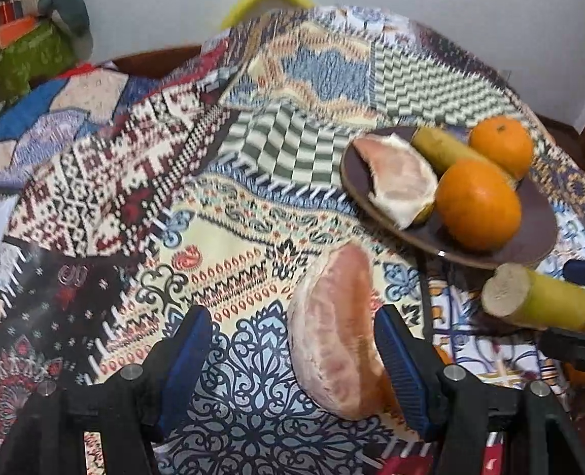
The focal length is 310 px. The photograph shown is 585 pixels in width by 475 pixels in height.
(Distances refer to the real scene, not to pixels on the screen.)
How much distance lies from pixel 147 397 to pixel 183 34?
4.908 feet

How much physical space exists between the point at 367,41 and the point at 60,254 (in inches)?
19.16

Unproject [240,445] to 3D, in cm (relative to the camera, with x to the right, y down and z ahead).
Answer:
(-2.3, 9.2, 11.5)

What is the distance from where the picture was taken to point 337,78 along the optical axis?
356mm

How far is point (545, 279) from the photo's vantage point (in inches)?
5.26

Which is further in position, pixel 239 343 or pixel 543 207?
pixel 543 207

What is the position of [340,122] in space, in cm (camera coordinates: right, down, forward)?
(4.9, -11.7, 30.2)

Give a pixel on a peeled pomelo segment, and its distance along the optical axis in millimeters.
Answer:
[395,178], 210 millimeters

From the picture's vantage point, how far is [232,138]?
0.244m

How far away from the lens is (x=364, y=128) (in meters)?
0.299

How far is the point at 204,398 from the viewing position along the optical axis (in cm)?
12.6

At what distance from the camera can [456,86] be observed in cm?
38.3

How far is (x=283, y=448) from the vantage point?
0.119 metres

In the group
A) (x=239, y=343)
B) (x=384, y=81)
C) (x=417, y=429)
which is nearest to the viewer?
(x=417, y=429)

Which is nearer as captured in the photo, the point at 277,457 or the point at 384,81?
the point at 277,457

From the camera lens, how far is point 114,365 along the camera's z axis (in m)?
0.123

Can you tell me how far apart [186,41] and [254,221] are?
1384mm

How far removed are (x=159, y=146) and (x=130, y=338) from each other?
0.158m
